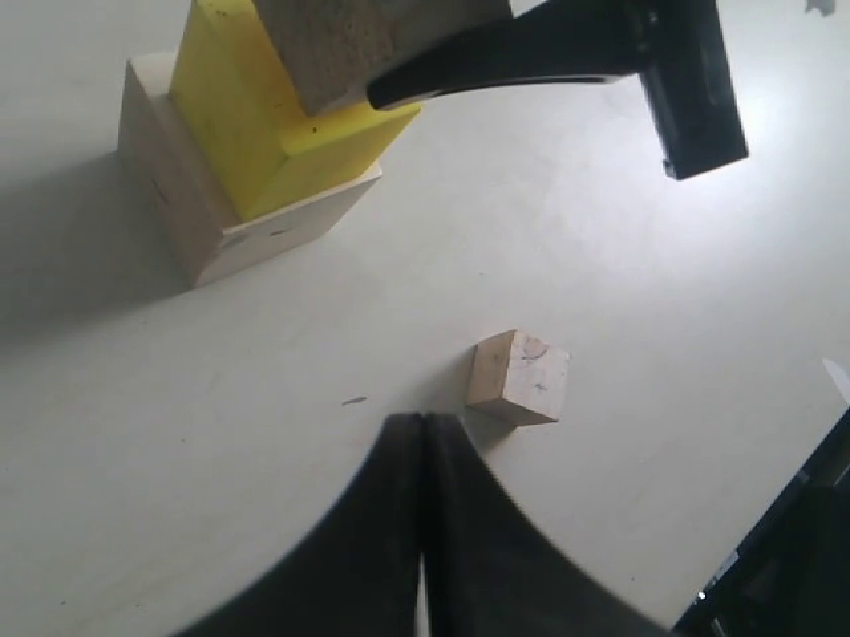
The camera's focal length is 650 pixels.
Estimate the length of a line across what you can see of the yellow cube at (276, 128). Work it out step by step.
True size ≈ 7.8 cm
Edge pixels: (177, 65), (354, 177)
Size in the image = √((354 - 177)² + (177 - 65)²) = 209 px
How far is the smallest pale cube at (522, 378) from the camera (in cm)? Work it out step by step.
True size ≈ 5.2 cm
Edge pixels: (473, 369), (565, 387)
Size in the image = √((565 - 473)² + (387 - 369)²) = 94 px
Distance = focal length × true size / size in the image = 650 × 5.2 / 94 = 36.0 cm
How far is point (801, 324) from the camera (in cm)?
53.5
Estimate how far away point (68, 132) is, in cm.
31.6
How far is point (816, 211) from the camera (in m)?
0.590
